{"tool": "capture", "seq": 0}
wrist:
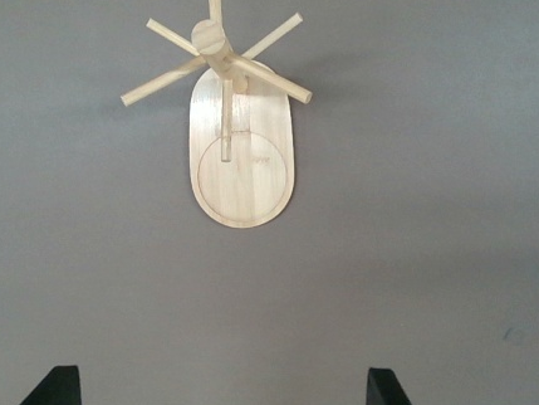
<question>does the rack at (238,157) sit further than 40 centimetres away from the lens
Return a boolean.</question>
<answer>true</answer>
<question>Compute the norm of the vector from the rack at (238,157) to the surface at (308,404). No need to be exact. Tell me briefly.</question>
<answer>It comes to 36 centimetres.</answer>
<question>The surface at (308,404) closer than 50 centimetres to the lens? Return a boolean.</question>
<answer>false</answer>
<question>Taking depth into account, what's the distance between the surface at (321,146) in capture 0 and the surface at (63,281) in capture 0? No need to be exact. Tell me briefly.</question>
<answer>About 40 centimetres.</answer>
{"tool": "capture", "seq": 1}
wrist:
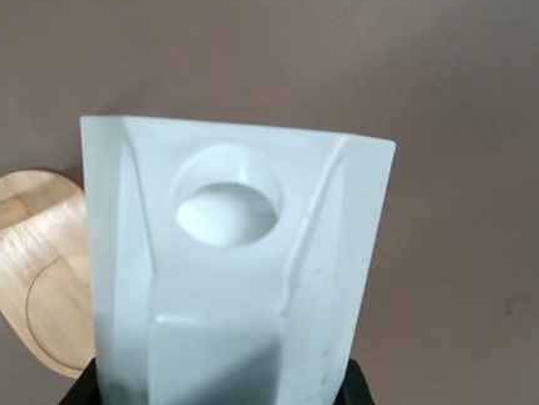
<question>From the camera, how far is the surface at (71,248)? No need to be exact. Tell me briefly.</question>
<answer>45 centimetres.</answer>
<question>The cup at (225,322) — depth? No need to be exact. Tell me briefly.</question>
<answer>Maybe 10 centimetres.</answer>
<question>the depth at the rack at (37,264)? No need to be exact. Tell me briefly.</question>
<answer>That's 45 centimetres.</answer>
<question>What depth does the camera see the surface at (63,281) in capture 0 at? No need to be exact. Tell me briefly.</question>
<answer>Somewhere near 67 centimetres.</answer>
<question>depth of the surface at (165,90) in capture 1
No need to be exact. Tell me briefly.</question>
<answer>It's 45 centimetres away.</answer>
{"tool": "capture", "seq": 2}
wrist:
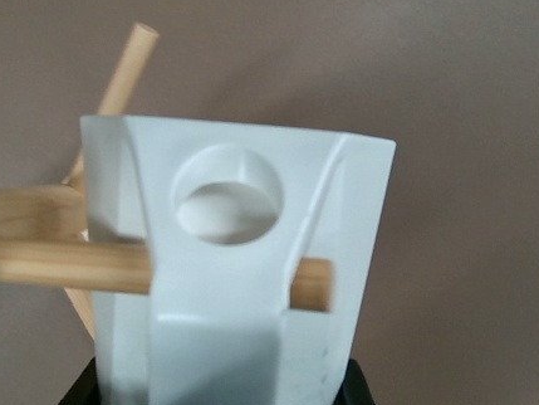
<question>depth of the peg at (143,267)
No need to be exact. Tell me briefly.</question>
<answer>Looks like 10 centimetres.</answer>
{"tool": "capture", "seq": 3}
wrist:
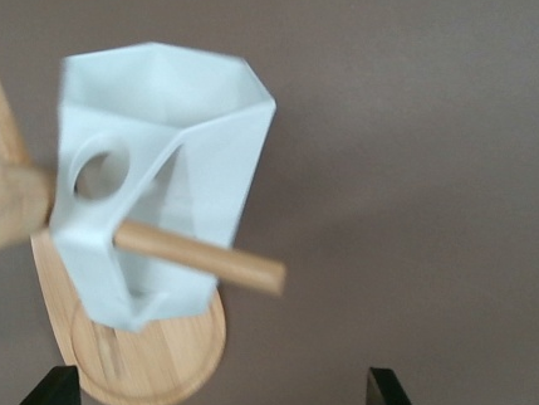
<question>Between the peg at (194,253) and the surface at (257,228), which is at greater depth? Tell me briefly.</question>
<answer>It would be the surface at (257,228).</answer>
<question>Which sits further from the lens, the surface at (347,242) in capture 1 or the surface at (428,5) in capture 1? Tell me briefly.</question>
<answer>The more distant is the surface at (428,5) in capture 1.</answer>
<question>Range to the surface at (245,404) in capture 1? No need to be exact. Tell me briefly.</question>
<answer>About 11 centimetres from the camera.</answer>
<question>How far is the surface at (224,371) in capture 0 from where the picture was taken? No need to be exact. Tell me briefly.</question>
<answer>Roughly 68 centimetres from the viewpoint.</answer>
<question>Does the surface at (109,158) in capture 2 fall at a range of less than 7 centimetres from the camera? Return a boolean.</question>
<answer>false</answer>
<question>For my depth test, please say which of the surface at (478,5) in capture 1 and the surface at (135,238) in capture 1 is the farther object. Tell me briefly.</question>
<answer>It's the surface at (478,5) in capture 1.</answer>
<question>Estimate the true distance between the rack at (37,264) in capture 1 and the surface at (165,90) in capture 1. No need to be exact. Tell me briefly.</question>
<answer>That's roughly 20 centimetres.</answer>
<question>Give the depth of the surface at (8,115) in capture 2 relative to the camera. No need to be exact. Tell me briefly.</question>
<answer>Around 34 centimetres.</answer>
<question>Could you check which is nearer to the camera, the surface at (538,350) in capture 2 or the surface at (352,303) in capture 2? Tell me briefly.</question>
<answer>The surface at (352,303) in capture 2 is closer.</answer>
